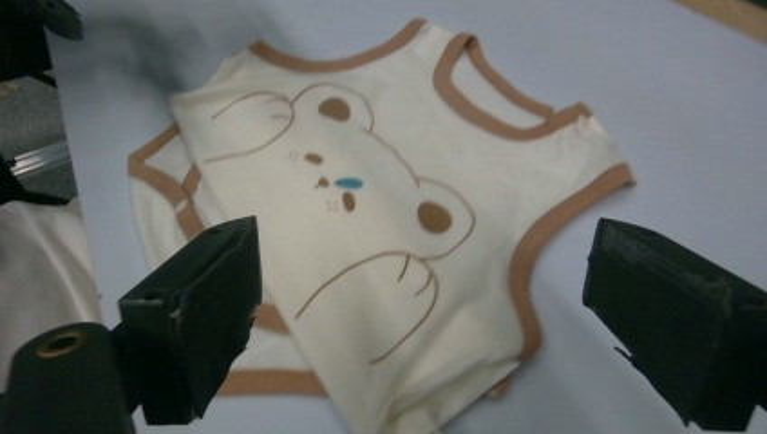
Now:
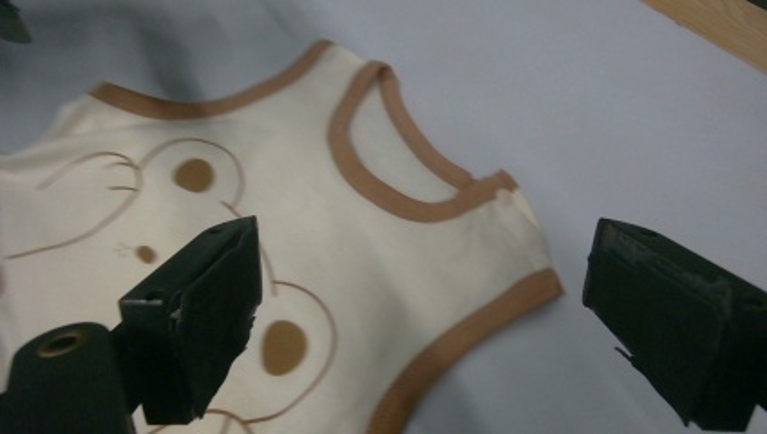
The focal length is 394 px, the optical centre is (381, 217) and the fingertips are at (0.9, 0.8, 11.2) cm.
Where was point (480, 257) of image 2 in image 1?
[569, 160]
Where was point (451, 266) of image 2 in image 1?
[548, 167]
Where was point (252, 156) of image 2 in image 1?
[376, 98]
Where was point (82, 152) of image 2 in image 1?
[245, 91]
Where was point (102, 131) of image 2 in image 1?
[257, 76]
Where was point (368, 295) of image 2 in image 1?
[489, 186]
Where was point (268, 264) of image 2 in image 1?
[408, 167]
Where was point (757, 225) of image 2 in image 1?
out of view
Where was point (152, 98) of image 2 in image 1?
[292, 56]
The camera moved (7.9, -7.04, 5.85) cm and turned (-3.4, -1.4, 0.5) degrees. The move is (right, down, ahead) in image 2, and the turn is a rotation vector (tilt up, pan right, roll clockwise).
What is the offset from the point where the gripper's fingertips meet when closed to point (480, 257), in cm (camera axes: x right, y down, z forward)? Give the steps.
Match in image 1: (569, 160)
Lens distortion: small
With the camera's turn undone = (569, 160) rotated by (3.4, 1.4, -0.5) degrees = (582, 133)
Disparity in y = 133 − 257 = -124 px
Pixels from centre = 133 − 217 = -84 px
Depth = (focal length × move down − pixels from centre × move ahead) / disparity = (394 × (-7.04) − (-84) × 5.85) / (-124) = (-2773.76 − (-491.4)) / (-124) = -2282.36 / (-124) = 18.4 cm
Right of the camera = (x − centre x) × depth / focal length = (480 − 381) × 18.4 / 394 = 4.6 cm
Down from the camera = (y − centre y) × depth / focal length = (257 − 217) × 18.4 / 394 = 1.9 cm
From the fingertips = (right, down, depth) − fingertips = (4.6, 1.9, 18.4) − (0.9, 0.8, 11.2) = (3.7, 1.1, 7.2) cm
Is that point where the fingertips would close? no
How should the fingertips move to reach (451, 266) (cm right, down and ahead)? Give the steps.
Match in image 1: (548, 167)
Lens distortion: small
With the camera's turn undone = (548, 167) rotated by (3.4, 1.4, -0.5) degrees = (561, 141)
Disparity in y = 141 − 266 = -125 px
Pixels from centre = 141 − 217 = -76 px
Depth = (focal length × move down − pixels from centre × move ahead) / disparity = (394 × (-7.04) − (-76) × 5.85) / (-125) = (-2773.76 − (-444.6)) / (-125) = -2329.16 / (-125) = 18.6 cm
Right of the camera = (x − centre x) × depth / focal length = (451 − 381) × 18.6 / 394 = 3.3 cm
Down from the camera = (y − centre y) × depth / focal length = (266 − 217) × 18.6 / 394 = 2.3 cm
From the fingertips = (right, down, depth) − fingertips = (3.3, 2.3, 18.6) − (0.9, 0.8, 11.2) = (2.4, 1.5, 7.4) cm
Is that point where the fingertips would close? no
